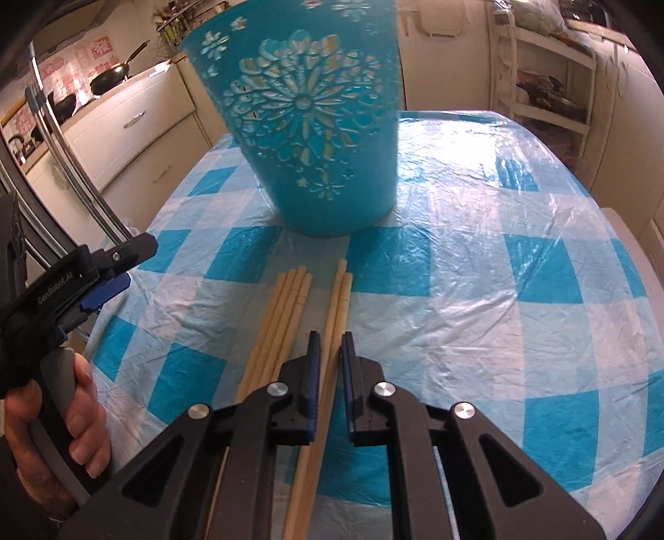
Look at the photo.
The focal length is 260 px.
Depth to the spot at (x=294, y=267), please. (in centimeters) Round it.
Roughly 17 cm
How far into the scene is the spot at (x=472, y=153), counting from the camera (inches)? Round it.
Roughly 8 in
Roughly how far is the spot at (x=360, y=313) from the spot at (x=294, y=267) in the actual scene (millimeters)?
Roughly 58 mm
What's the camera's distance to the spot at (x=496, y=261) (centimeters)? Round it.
Roughly 14 cm
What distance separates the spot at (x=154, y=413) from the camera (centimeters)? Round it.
Roughly 12 cm
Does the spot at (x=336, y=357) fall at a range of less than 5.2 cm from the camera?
No
